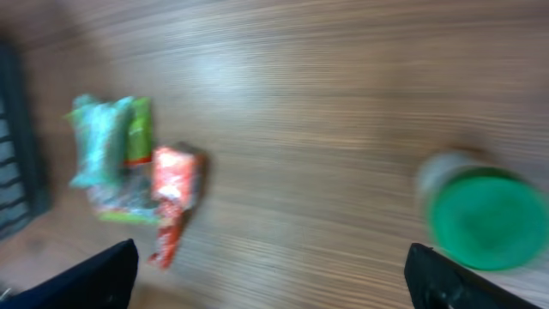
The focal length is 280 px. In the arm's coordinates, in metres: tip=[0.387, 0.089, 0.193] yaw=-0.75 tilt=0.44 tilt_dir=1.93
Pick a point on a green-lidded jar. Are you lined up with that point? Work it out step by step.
Green-lidded jar: at (486, 207)
Spot straight below the gripper: (352, 144)
Gap right in the picture ≈ 0.085 m
Gap up in the picture ≈ -0.005 m
Picture right, in the arm's axes = (cos(yaw), sin(yaw)) = (cos(-0.75), sin(-0.75)) = (0.732, -0.682)
Picture up, in the arm's axes = (-sin(yaw), cos(yaw)) = (0.682, 0.732)
Move = gap right × picture right + gap up × picture up = 0.085 × (0.732, -0.682) + (-0.005) × (0.682, 0.732) = (0.059, -0.062) m
Target = tip + move = (0.387, 0.089) + (0.059, -0.062) = (0.446, 0.027) m
Length of the move = √(0.059² + (-0.062)²) = 0.086 m
Lined up (within 0.02 m)? 0.086 ≥ 0.02, so no
